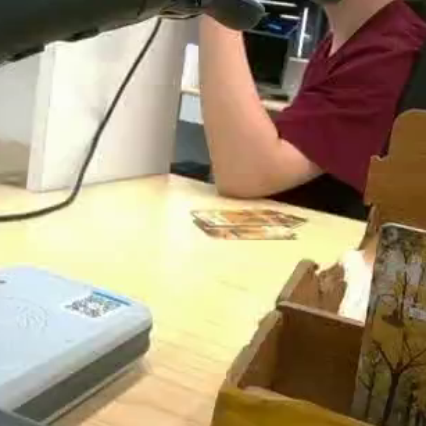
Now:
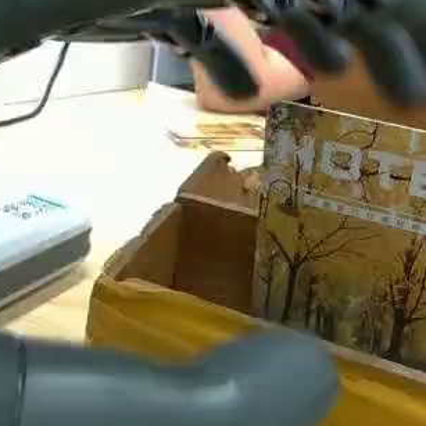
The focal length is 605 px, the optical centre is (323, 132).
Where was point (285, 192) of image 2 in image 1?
[391, 305]
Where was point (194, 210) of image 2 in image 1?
[293, 317]
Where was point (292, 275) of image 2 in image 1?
[393, 382]
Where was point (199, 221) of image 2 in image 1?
[297, 328]
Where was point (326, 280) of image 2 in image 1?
out of view
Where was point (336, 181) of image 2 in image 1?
out of view
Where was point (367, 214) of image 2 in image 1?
out of view
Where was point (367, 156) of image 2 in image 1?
out of view
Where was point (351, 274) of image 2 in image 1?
out of view
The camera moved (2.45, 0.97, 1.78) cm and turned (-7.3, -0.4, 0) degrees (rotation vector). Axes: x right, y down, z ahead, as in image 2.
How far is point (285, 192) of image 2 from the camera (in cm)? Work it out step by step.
Same point in image 1: (391, 305)
Lens distortion: small
With the camera's turn undone = (391, 305) rotated by (7.3, 0.4, 0) degrees = (393, 224)
Parallax in x = 393 - 285 = 108 px
Pixels from centre = 393 - 323 = 70 px
Depth = (focal length * move right - pixels from centre * move ahead) / parallax = (605 * 2.45 - 70 * 1.78) / 108 = (1482.25 - 124.6) / 108 = 1357.65 / 108 = 12.6 cm
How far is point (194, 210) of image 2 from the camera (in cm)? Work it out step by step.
Same point in image 1: (293, 317)
Lens distortion: small
With the camera's turn undone = (293, 317) rotated by (7.3, 0.4, 0) degrees = (298, 235)
Parallax in x = 298 - 194 = 104 px
Pixels from centre = 298 - 323 = -25 px
Depth = (focal length * move right - pixels from centre * move ahead) / parallax = (605 * 2.45 - (-25) * 1.78) / 104 = (1482.25 - (-44.5)) / 104 = 1526.75 / 104 = 14.7 cm
